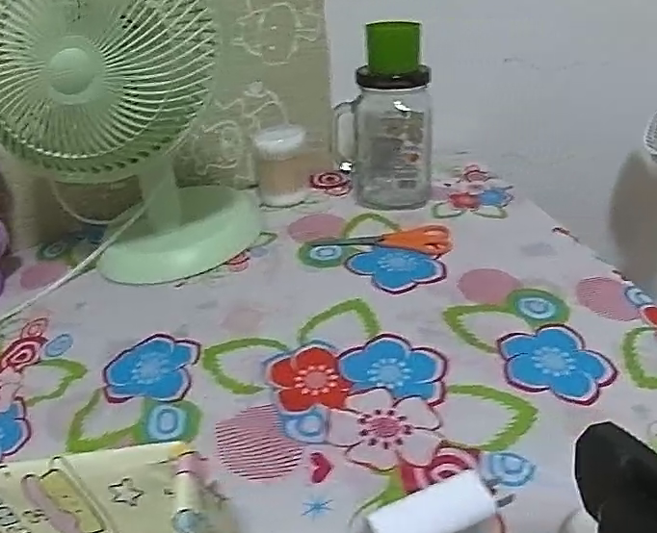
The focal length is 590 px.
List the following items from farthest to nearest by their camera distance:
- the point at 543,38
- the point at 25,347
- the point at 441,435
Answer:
1. the point at 543,38
2. the point at 25,347
3. the point at 441,435

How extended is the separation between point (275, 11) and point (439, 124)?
9.87 inches

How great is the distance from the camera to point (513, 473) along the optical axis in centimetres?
29.9

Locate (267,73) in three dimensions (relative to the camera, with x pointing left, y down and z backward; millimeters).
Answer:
(71, -216, -634)

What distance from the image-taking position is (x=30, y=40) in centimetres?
36.6

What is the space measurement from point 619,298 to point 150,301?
1.281 feet

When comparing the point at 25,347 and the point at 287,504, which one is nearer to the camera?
the point at 287,504

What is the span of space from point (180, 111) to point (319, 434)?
25.9 cm

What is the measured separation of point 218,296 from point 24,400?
0.179 metres

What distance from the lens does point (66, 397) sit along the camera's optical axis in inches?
15.57

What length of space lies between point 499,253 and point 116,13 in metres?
0.369

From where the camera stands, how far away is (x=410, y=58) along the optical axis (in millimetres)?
527

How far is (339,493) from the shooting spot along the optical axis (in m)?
0.302

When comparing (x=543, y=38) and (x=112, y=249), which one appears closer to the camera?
(x=112, y=249)

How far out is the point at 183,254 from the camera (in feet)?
1.716

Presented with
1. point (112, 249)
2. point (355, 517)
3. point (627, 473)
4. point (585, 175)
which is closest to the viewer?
point (627, 473)

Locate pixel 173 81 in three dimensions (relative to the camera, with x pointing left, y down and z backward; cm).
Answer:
(11.3, -13.7, -40.6)

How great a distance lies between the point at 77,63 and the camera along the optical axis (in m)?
0.374

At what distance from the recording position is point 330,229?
0.570m

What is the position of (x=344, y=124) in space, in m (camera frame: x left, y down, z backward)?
(-0.016, -0.168, -0.685)

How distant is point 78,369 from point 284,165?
0.295 metres

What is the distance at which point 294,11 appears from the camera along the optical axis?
1.994 ft

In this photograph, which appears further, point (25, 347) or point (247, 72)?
point (247, 72)
